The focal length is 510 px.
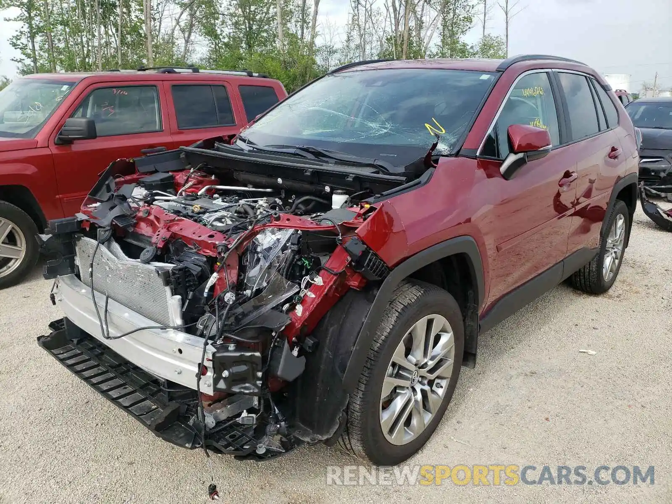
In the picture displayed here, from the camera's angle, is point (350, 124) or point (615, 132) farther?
point (615, 132)

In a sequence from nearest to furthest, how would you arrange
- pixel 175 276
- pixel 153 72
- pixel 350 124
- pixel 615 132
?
pixel 175 276, pixel 350 124, pixel 615 132, pixel 153 72

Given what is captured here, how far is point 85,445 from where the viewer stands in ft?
8.95

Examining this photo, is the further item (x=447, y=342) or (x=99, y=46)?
(x=99, y=46)

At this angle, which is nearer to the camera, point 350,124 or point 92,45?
point 350,124

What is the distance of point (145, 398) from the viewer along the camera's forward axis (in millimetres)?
2396

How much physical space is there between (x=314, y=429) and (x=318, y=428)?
0.02 meters

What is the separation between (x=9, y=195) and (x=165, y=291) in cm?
352

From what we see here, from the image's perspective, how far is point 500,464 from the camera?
2.64m

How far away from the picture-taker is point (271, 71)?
659 inches

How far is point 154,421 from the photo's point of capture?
7.18ft

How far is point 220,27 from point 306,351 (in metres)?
28.2

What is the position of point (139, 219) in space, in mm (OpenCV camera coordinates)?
(-1063, -176, 2771)

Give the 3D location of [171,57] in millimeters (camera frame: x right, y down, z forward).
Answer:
(-6002, -7072, 18641)

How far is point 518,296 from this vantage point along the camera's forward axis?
10.7 feet

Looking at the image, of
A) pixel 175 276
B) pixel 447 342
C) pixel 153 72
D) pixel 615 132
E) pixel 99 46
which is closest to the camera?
pixel 175 276

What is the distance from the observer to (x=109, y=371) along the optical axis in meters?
2.64

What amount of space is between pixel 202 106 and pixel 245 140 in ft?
8.96

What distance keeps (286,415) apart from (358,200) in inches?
44.2

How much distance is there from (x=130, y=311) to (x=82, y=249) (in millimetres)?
632

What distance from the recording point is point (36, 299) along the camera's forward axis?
4551 millimetres

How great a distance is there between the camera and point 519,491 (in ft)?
8.11

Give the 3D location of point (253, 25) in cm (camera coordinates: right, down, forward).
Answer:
(-434, -1192, 2694)
